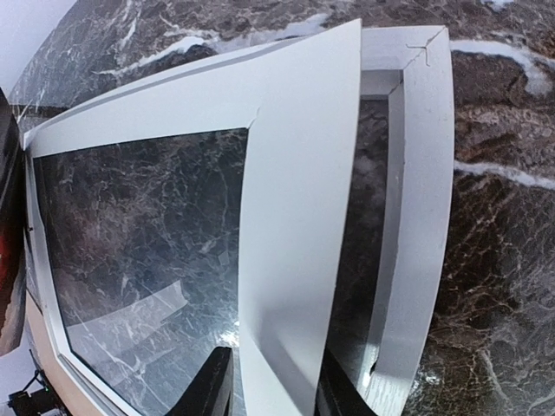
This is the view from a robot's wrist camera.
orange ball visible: no
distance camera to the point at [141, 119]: 16.2 cm
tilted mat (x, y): [295, 173]
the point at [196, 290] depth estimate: 15.3 cm
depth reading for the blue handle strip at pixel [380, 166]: not in the image
